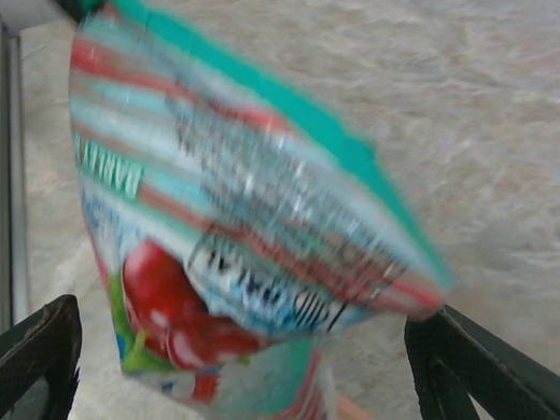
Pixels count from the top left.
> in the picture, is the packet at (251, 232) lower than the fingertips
no
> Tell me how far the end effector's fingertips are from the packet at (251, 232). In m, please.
approximately 0.036 metres
